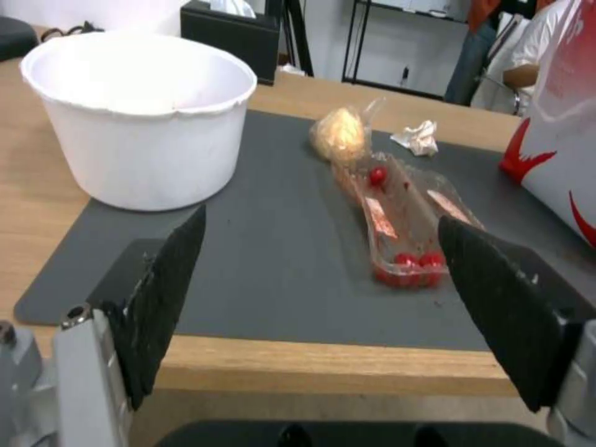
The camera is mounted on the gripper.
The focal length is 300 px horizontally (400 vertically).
Give me the depth of the tray at pixel x=403, y=226. Give it in centimetres. Number only. 36.8
does point x=400, y=180 sit further than 90 cm away from the lens
(yes/no) no
Figure out whether point x=32, y=375 or point x=171, y=289 is nearer the camera. point x=32, y=375
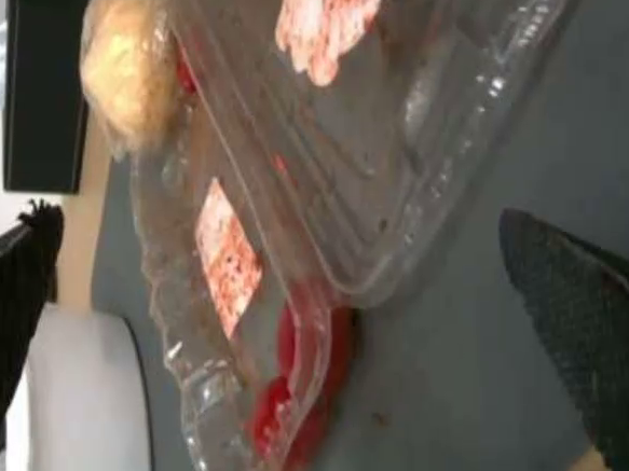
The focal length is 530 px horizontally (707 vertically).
Give me the depth of the tray at pixel x=369, y=82. Give it in centimetres. Number only. 18.4
does point x=82, y=368 sit further than 82 cm away from the lens
(yes/no) no
Figure out whether point x=4, y=89 or point x=483, y=307 is nearer the camera. point x=483, y=307
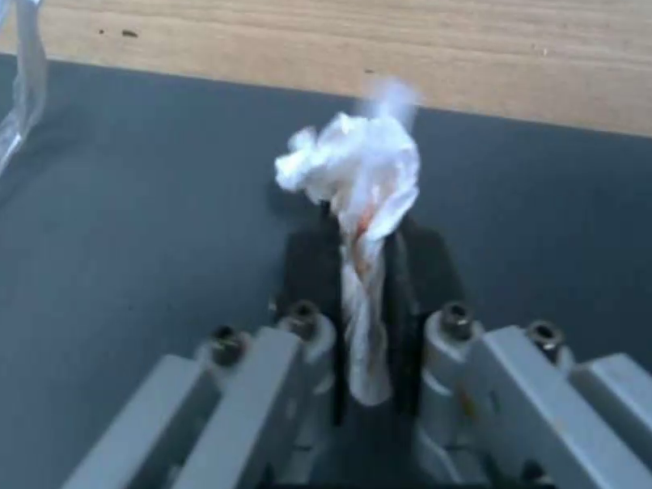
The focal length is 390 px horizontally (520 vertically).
Give me the depth of point x=527, y=214. Give it in centimetres. Number only. 12.6
does point x=95, y=208 sit further than 6 cm away from the lens
(yes/no) yes
Figure out whether point x=395, y=466 or the plastic-wrapped ball at pixel x=2, y=145 is nearer the camera. point x=395, y=466
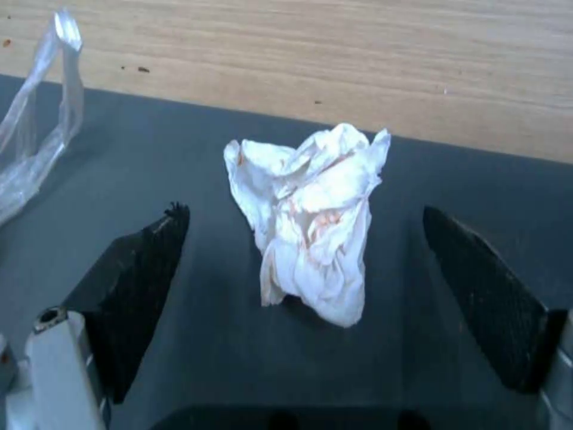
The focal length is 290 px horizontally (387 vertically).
Give me the depth of the tissue at pixel x=310, y=218. Give it in centimetres. Number only. 10.0
does point x=554, y=67 sit further than 30 cm away from the lens
(yes/no) no
